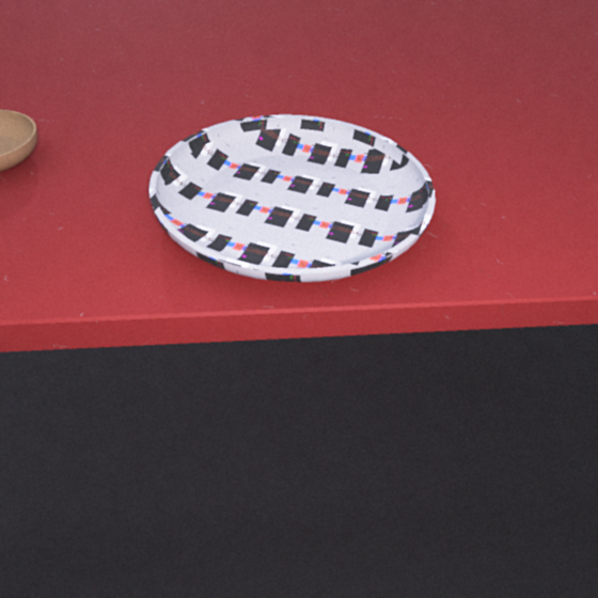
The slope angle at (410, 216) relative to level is 30 degrees.
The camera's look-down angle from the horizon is 45 degrees.
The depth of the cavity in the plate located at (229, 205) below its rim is 2.3 cm.
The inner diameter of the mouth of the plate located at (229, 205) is 21.4 cm.
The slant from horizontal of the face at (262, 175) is 0 degrees.
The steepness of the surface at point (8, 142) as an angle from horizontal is 1 degree.
